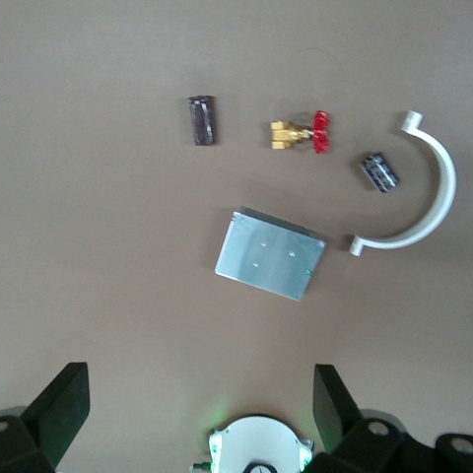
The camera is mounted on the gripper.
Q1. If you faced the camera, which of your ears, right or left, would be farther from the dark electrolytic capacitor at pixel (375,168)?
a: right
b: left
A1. a

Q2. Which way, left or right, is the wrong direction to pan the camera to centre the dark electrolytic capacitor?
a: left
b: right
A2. a

